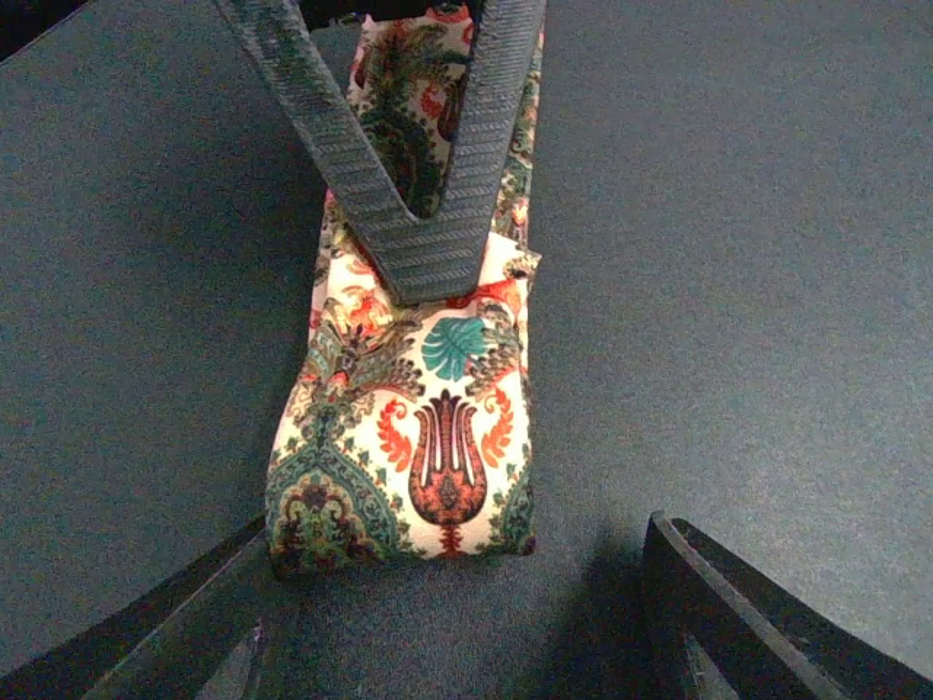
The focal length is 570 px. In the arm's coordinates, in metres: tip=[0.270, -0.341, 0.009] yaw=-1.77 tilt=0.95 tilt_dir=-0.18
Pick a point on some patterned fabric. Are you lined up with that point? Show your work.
Patterned fabric: at (403, 451)
Going straight down, the gripper lands at: (471, 552)
Gap right in the picture ≈ -0.009 m
Gap up in the picture ≈ 0.010 m
Picture right, in the arm's axes = (cos(yaw), sin(yaw)) = (cos(-1.77), sin(-1.77)) = (-0.198, -0.980)
Picture up, in the arm's axes = (-sin(yaw), cos(yaw)) = (0.980, -0.198)
Move = gap right · picture right + gap up · picture up = -0.009 · (-0.198, -0.980) + 0.010 · (0.980, -0.198) = (0.012, 0.007) m
New position = tip + move = (0.270, -0.341) + (0.012, 0.007) = (0.282, -0.334) m
Length of the move = √(0.012² + 0.007²) = 0.014 m
Lined up (within 0.02 m)? 0.014 < 0.02, so yes
